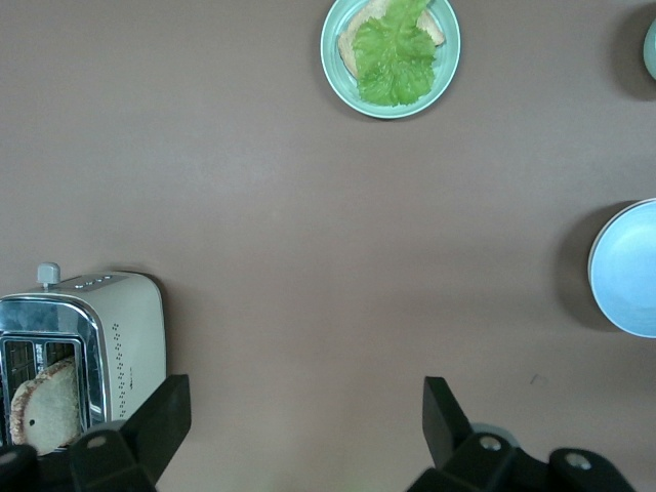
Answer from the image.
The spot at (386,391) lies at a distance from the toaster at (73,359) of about 453 millimeters.
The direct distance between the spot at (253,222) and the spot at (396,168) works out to 235 millimeters.
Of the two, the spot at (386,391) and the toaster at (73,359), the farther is the spot at (386,391).
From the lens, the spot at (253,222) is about 621 millimeters away.
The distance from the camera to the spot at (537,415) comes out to 644 millimeters.
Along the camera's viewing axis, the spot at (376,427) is 658 millimeters out.
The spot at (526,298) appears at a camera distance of 621 millimeters.
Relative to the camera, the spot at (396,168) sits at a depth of 602 millimeters.
